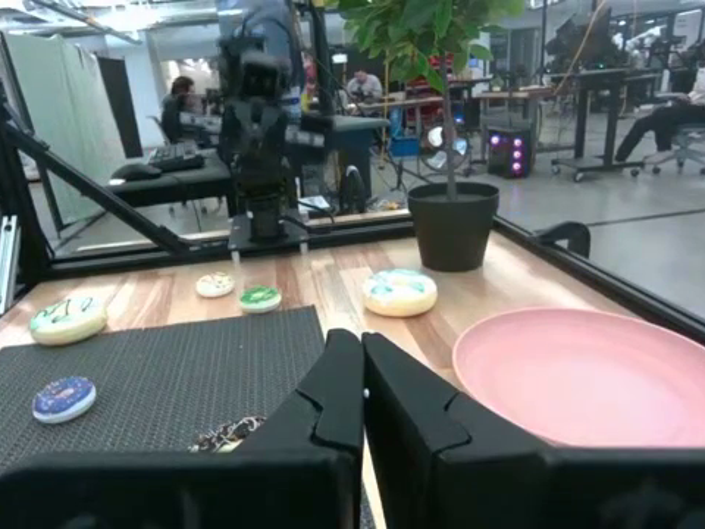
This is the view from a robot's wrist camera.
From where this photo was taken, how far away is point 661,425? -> About 33.6 centimeters
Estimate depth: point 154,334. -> About 50.6 centimeters
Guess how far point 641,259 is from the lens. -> About 277.6 centimeters
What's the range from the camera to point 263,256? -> About 73.7 centimeters
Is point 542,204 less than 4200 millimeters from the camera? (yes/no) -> Yes
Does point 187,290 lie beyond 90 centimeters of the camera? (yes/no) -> No
